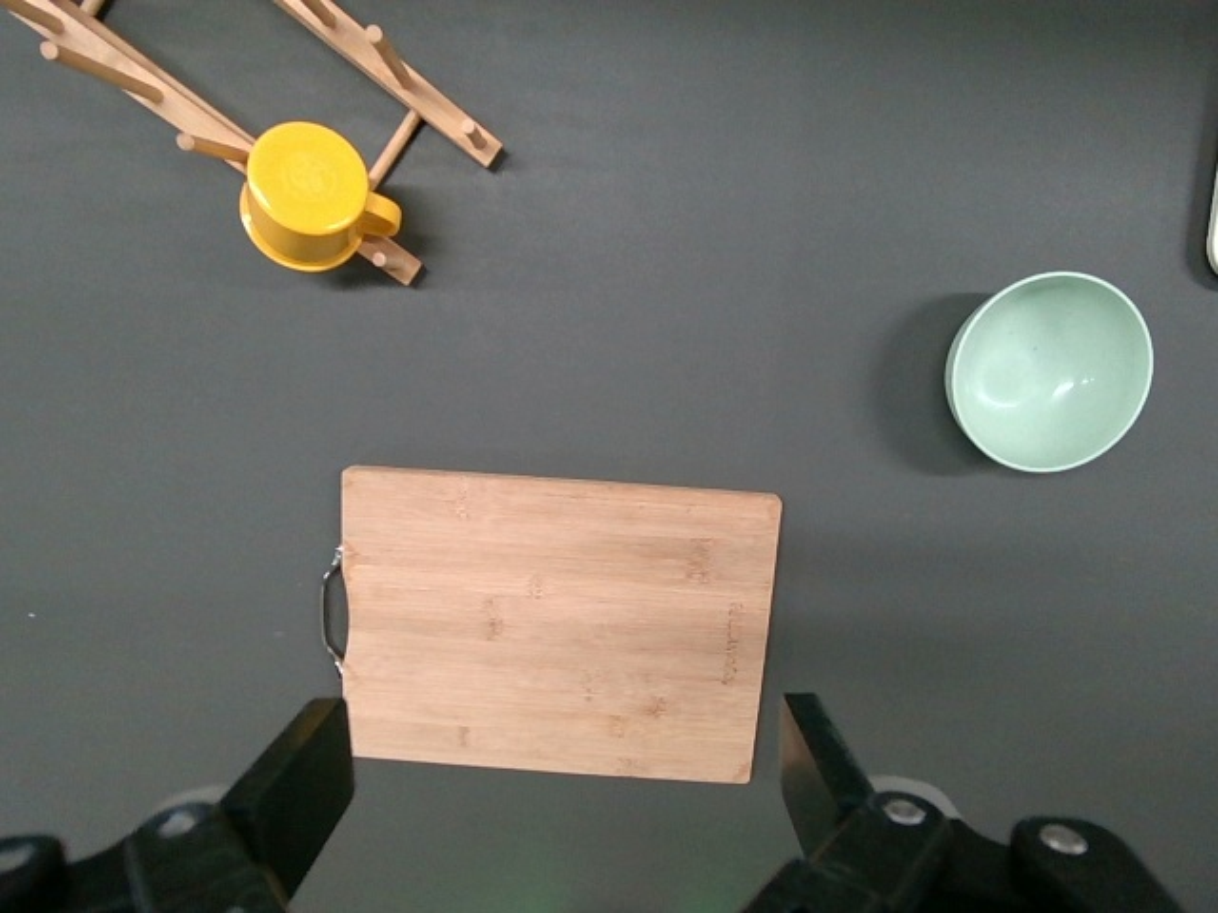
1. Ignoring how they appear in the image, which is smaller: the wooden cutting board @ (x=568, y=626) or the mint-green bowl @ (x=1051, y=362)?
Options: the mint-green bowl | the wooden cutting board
the mint-green bowl
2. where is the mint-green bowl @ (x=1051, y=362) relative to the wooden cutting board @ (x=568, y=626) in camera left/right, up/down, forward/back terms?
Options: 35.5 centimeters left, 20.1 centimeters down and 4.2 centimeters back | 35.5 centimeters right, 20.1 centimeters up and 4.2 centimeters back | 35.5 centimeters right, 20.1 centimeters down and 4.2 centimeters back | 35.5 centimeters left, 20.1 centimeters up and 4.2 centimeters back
35.5 centimeters right, 20.1 centimeters up and 4.2 centimeters back
